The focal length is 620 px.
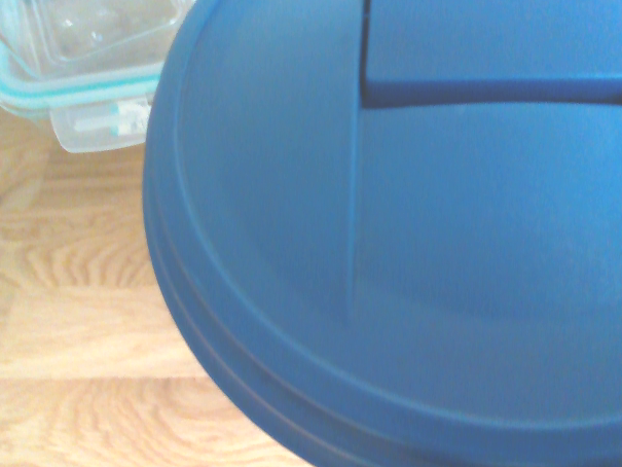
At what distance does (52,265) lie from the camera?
0.35 metres

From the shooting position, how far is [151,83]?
12.88 inches

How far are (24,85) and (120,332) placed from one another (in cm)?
13.7

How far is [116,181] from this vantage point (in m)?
0.37

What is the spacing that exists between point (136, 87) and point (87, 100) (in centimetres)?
2.5

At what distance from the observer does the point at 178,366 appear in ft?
1.06

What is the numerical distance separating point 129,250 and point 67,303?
0.139 ft

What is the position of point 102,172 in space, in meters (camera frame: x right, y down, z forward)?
(-0.124, -0.037, 0.375)

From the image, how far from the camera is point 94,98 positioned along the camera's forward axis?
0.33 meters

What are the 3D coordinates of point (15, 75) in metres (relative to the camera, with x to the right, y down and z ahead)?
(-0.153, -0.082, 0.326)

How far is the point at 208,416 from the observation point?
31.1cm

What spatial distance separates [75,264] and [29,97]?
0.09 m

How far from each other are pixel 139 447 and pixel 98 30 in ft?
0.80

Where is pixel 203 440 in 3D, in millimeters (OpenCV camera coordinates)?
(-52, 100, 306)

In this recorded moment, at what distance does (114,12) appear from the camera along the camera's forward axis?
38.0 centimetres

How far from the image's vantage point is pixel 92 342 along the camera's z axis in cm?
33.0

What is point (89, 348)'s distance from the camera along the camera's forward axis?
32.9 centimetres

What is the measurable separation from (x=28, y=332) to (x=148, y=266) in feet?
0.23
